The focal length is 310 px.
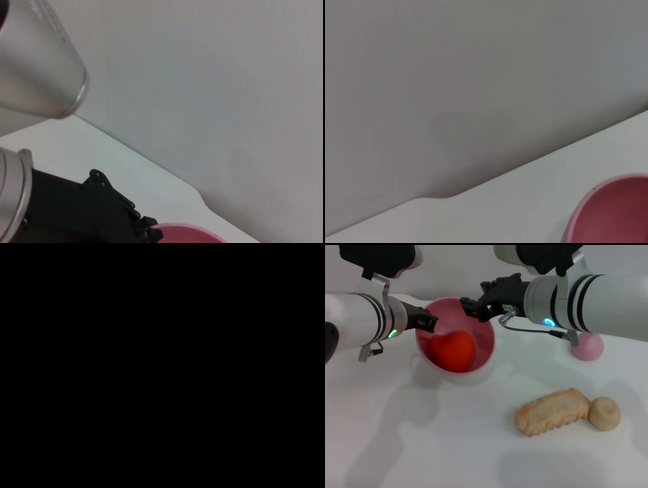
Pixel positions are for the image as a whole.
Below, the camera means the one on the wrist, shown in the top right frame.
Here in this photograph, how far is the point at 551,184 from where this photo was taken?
0.383 meters

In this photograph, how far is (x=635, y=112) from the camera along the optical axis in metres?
0.489

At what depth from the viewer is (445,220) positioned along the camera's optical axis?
375 mm

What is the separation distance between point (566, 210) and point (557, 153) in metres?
0.090

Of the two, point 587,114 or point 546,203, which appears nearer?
point 546,203

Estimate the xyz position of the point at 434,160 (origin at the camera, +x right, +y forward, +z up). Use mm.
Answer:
(-61, 382, -47)

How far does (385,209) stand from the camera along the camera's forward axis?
15.78 inches

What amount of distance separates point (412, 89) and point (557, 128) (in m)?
0.223

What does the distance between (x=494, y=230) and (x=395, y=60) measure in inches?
8.44

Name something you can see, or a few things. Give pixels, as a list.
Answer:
- bowl (612,213)

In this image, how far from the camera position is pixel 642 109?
49.2cm

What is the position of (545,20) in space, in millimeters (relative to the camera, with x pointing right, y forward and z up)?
(66, 330, 109)

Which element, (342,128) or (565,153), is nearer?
(342,128)

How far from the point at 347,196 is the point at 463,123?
16.0cm

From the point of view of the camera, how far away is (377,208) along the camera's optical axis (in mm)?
393

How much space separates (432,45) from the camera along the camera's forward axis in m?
0.294

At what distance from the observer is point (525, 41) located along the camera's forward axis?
1.098ft

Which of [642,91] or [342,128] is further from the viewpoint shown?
[642,91]
